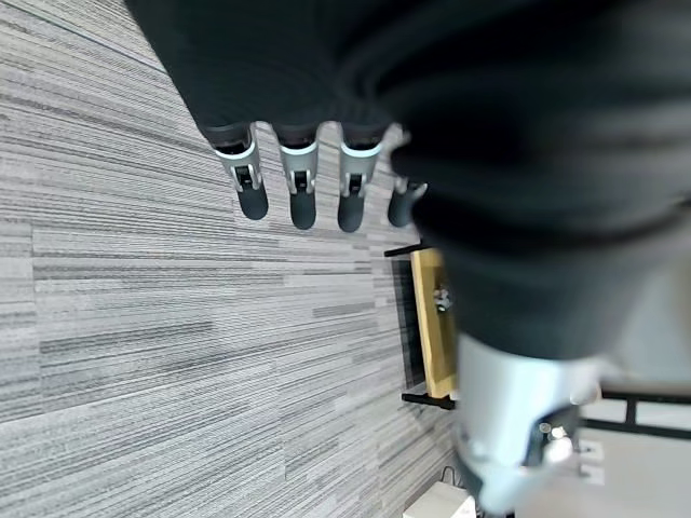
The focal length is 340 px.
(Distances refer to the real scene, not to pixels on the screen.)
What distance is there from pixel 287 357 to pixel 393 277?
1.788 ft

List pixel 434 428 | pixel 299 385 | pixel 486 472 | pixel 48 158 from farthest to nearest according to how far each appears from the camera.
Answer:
1. pixel 434 428
2. pixel 299 385
3. pixel 48 158
4. pixel 486 472

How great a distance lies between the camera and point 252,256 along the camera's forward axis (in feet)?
2.588

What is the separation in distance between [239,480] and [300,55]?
83.6 cm

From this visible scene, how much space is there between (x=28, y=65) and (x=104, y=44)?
132mm

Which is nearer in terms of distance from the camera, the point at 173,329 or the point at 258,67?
the point at 258,67

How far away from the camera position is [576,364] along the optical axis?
68 millimetres

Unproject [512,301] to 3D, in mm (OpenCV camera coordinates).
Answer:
(30, 4, 65)

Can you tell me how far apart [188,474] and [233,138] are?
726 mm

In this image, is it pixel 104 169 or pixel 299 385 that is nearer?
pixel 104 169

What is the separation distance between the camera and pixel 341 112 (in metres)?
0.083

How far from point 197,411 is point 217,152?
0.673 metres

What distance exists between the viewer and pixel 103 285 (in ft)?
1.839

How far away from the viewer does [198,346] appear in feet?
2.217

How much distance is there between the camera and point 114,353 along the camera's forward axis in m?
0.564

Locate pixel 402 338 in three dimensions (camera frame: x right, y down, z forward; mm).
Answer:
(177, 217, 1246)

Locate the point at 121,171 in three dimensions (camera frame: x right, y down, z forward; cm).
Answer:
(-41.0, -19.1, 59.5)

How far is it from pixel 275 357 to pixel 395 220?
732 millimetres

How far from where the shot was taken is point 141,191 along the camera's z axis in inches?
24.30

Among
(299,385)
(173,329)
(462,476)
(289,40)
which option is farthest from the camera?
(299,385)

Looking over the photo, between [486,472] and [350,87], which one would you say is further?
[486,472]

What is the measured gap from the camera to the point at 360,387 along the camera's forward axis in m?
1.040

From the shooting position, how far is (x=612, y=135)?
48mm
